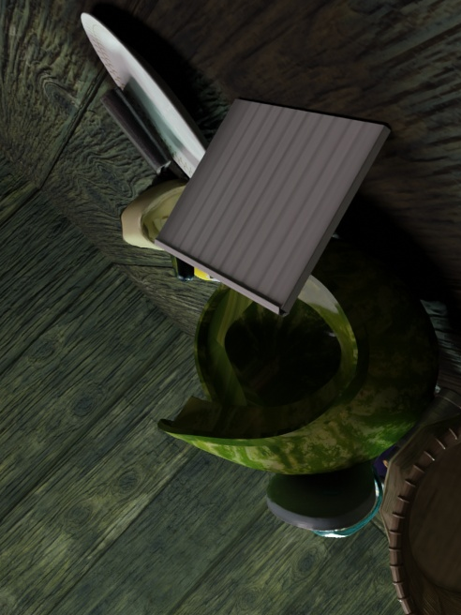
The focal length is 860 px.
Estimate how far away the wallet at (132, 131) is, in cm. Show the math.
Edge pixels: (106, 92), (165, 169)
True size ≈ 10.9 cm
Size in pixels = √((165 − 106)² + (169 − 92)²) = 97 px
Distance = focal length × true size / size in pixels = 860 × 10.9 / 97 = 96.6 cm
